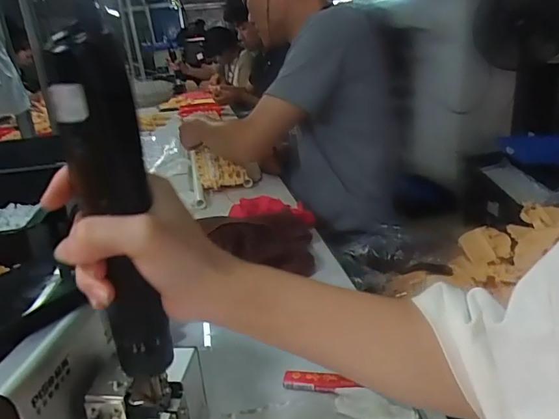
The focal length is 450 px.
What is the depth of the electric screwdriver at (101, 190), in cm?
25.9
